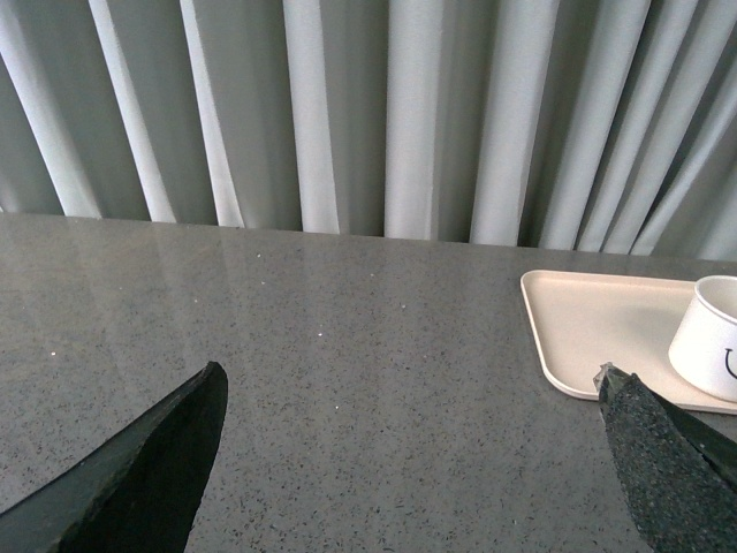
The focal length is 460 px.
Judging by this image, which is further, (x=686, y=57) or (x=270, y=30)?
(x=270, y=30)

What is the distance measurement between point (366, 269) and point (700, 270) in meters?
0.469

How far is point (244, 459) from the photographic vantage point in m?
0.363

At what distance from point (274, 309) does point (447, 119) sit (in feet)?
1.114

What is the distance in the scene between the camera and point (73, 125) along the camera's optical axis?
68.3cm

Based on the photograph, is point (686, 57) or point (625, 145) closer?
point (686, 57)

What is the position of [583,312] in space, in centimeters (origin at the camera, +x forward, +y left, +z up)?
(54.2, -25.5, -3.5)

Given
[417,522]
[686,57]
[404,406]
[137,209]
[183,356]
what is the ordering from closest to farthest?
[417,522] → [404,406] → [183,356] → [686,57] → [137,209]

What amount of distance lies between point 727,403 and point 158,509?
49.4cm

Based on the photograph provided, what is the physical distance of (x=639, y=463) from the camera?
0.085 m

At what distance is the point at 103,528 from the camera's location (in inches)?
2.40

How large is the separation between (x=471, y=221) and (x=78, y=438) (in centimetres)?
56.7

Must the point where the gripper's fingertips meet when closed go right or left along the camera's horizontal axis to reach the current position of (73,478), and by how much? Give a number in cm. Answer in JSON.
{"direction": "left", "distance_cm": 5.1}

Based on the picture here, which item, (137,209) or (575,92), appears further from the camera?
(137,209)

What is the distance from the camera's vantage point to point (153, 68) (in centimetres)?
62.1

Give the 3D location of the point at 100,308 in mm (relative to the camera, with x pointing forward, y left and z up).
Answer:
(547, 320, -30)

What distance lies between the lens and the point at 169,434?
76mm

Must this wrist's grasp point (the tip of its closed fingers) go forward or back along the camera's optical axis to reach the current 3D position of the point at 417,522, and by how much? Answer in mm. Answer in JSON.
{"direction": "forward", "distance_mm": 220}

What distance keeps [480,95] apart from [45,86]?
1.985 feet

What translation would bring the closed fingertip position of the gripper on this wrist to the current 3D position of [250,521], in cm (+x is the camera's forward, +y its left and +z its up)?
(21.7, 9.1, -14.5)

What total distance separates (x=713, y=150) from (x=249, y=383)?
0.625 metres

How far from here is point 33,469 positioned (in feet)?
1.162

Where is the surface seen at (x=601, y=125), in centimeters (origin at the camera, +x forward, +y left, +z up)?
(57.3, -29.4, 19.9)

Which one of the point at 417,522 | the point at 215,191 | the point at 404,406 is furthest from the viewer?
the point at 215,191

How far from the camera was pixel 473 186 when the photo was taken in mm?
690

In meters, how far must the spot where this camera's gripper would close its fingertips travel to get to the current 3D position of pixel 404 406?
0.325

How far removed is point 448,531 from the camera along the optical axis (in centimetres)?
31.5
